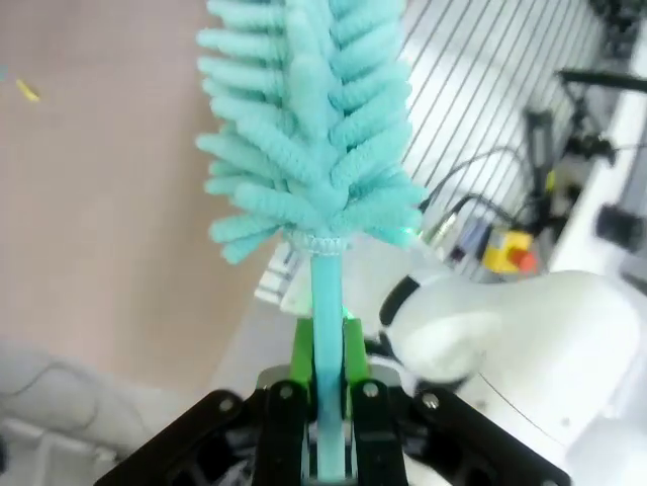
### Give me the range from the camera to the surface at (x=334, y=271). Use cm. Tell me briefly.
From the lens, the surface at (x=334, y=271) is about 12.0 centimetres away.

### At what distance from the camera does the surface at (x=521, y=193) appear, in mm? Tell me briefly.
From where the picture was taken, the surface at (x=521, y=193) is about 634 millimetres away.

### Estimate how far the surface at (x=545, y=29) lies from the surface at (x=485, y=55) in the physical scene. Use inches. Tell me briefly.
The Euclidean distance from the surface at (x=485, y=55) to the surface at (x=545, y=29) measures 7.4 inches.

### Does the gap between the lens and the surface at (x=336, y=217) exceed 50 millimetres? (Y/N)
Y

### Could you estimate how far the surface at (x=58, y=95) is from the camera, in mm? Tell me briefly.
The estimated depth of the surface at (x=58, y=95) from the camera is 227 millimetres.

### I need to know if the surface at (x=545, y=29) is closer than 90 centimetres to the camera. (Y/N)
Y

